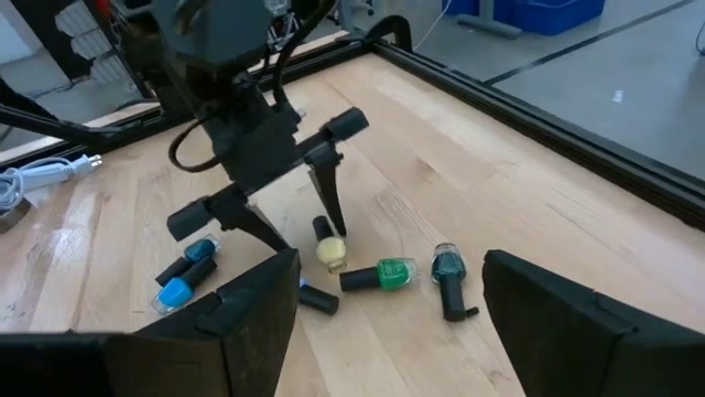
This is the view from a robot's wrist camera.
> How far forward must the end effector still travel before its fingertips draw even with the green bottle at column 392, row 274? A rough figure will do.
143 mm
> What horizontal-and-vertical displacement aligns the gripper with the green bottle at column 392, row 274? A rough figure will do.
Right by 19 mm, then down by 95 mm
> The tiny light bottle at column 332, row 251, left of the hand or right of it?
Left
> After a 300 mm push forward along its pointing axis, is the end effector still shy of the tiny light bottle at column 332, row 251?
No
